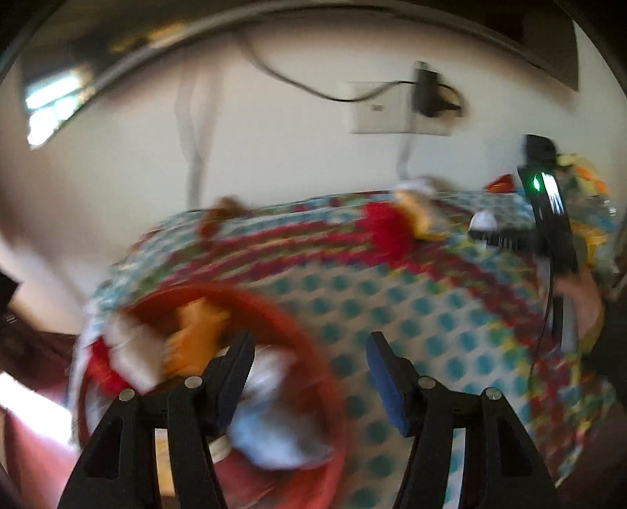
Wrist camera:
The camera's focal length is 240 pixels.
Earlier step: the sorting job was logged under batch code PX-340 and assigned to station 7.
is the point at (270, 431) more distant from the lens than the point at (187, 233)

No

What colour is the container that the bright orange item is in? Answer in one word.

Red

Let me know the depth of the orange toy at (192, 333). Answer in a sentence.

That's 20.6 centimeters.

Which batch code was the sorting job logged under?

Batch code PX-340

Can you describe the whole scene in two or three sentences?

A surface against a pale wall is covered by a patterned cloth with dots and coloured bands, and a round red container on it holds several blurry soft-looking items. A few colourful objects lie near the wall, and a hand at the right holds a dark device with a green light. Two pairs of black gripper fingers reach in from the bottom of the view.

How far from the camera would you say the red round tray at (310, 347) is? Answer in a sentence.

It's 19.8 centimeters away.

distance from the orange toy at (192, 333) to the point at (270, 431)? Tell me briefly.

approx 11.8 centimeters

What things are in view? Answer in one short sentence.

There is a patterned cloth, a red round container of mixed items, some small colourful objects, a wall socket with a plug, a hand-held dark device and black gripper fingers.

